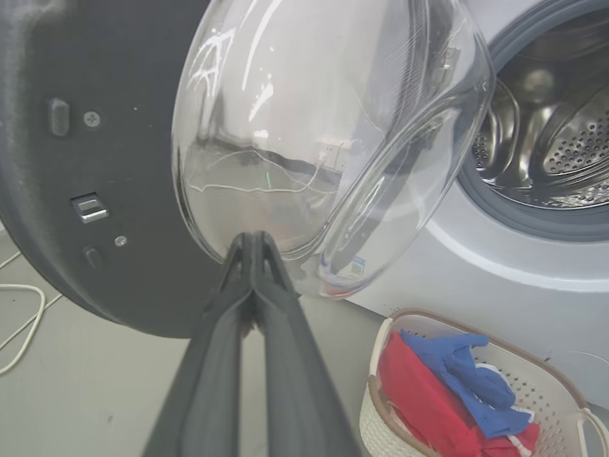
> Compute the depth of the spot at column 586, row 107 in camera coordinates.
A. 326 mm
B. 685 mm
B
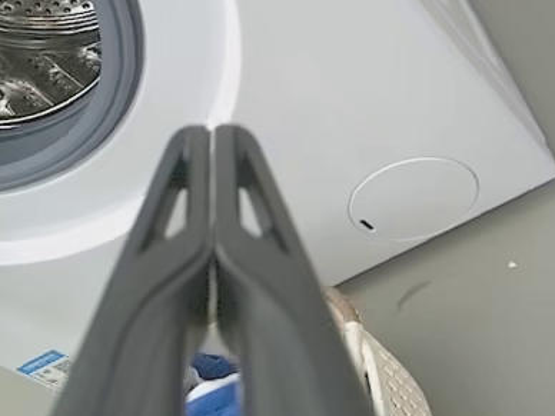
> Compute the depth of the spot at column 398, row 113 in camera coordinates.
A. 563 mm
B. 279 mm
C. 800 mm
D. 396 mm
A
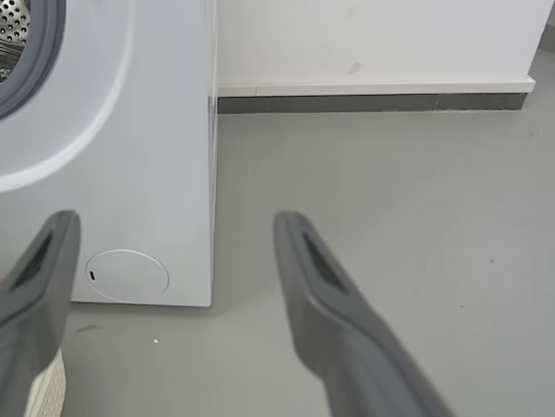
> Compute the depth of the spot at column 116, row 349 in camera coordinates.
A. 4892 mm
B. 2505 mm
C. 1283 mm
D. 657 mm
D
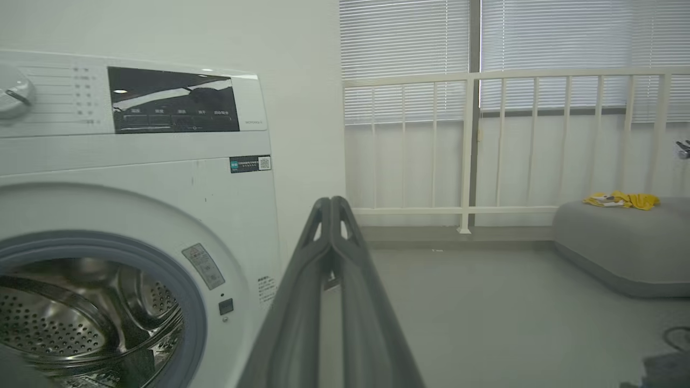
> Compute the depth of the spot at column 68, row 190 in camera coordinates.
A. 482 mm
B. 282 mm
B
